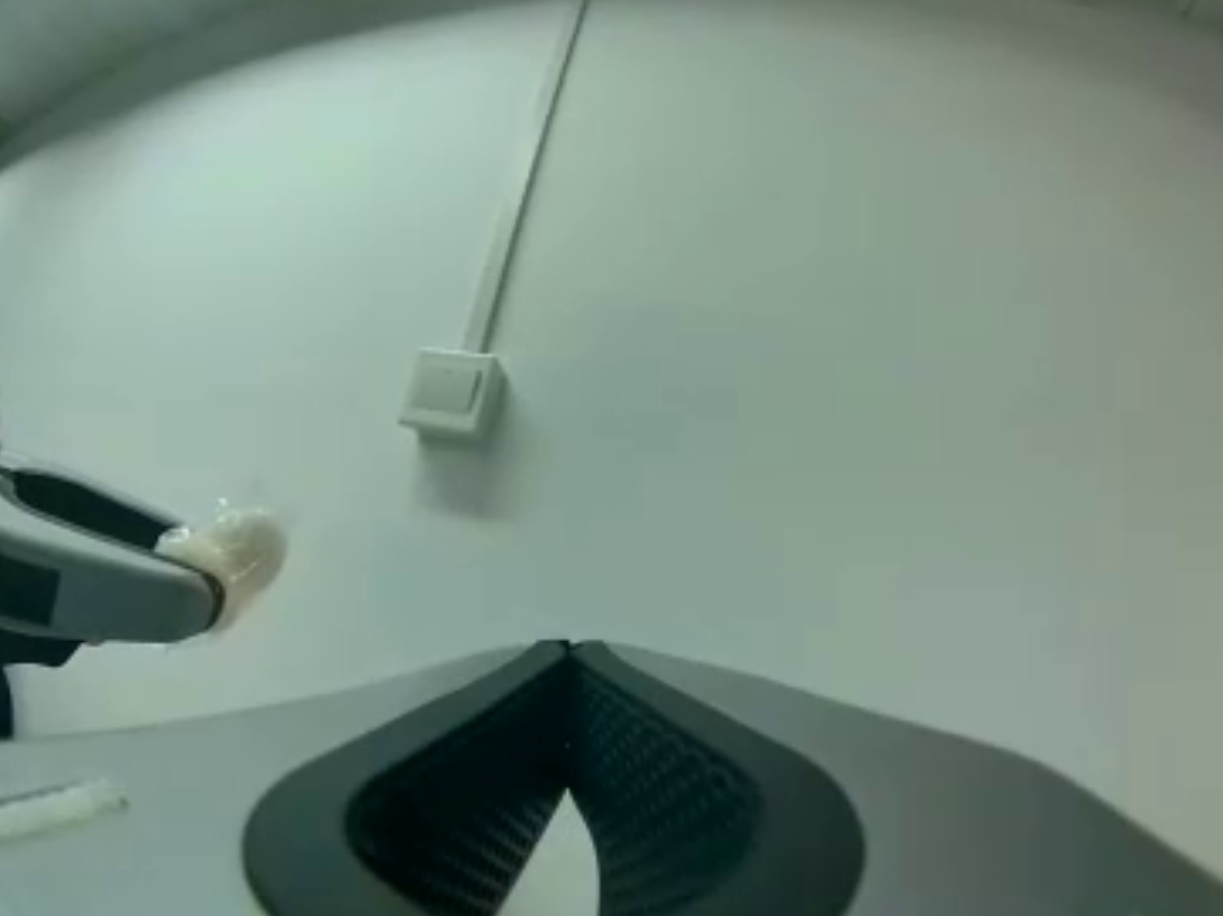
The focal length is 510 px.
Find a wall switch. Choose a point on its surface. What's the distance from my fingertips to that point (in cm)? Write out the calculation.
Where the fingertips would meet: pixel (551, 638), depth ≈ 10.7 cm
Wall switch: pixel (459, 388), depth ≈ 49.1 cm
Forward = object depth − fingertip depth = 49.1 − 10.7 = 38.4 cm
Right of the fingertips ≈ -11.4 cm
Down from the fingertips ≈ -6.3 cm
Straight-line distance = √(forward² + right² + down²) = √(38.4² + (-11.4)² + (-6.3)²) = 40.5 cm
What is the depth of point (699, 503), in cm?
45.6
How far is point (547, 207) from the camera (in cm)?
61.9
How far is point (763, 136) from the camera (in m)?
0.610
